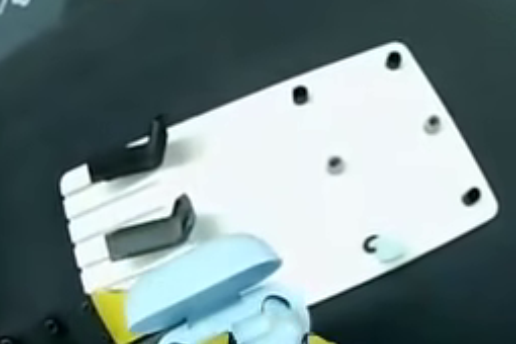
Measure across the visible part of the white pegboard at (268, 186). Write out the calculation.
Real size ≈ 15.8 cm
Opposite edges: (234, 101), (315, 302)
Apparent size = √((315 - 234)² + (302 - 101)²) = 217 px
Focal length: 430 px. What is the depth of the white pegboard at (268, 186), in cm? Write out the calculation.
Distance = focal length · real size / apparent size = 430 · 15.8 / 217 = 31.3 cm
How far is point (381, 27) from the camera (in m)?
0.342
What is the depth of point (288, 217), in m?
0.288
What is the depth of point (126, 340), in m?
0.123
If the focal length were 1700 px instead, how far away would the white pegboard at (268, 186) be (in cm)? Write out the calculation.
Distance = focal length · real size / apparent size = 1700 · 15.8 / 217 = 123.8 cm
